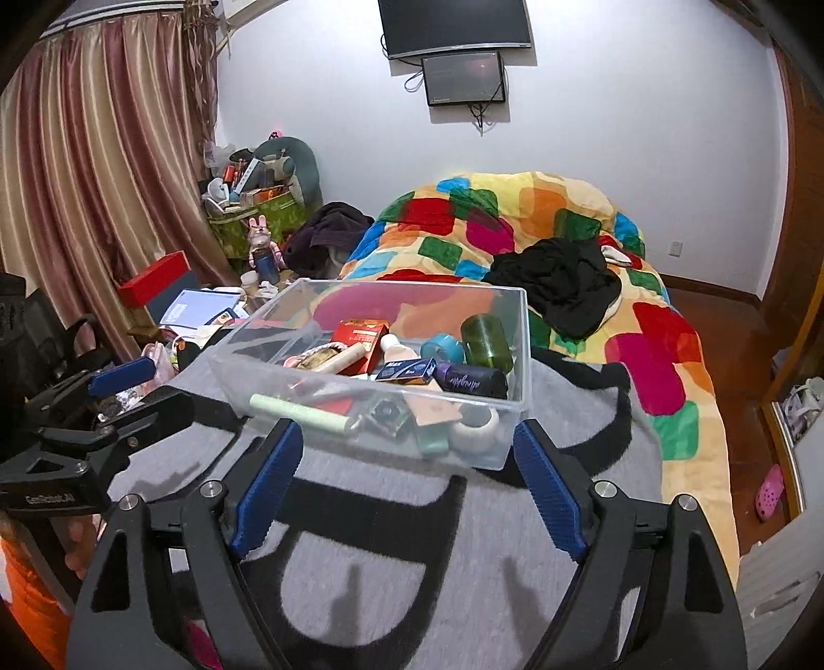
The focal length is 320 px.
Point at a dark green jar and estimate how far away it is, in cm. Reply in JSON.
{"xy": [484, 345], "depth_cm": 27.6}
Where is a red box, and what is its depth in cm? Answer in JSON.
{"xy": [173, 266], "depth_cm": 94.7}
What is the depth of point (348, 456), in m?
0.237
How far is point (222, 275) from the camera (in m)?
1.743
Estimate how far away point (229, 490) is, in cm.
7.0
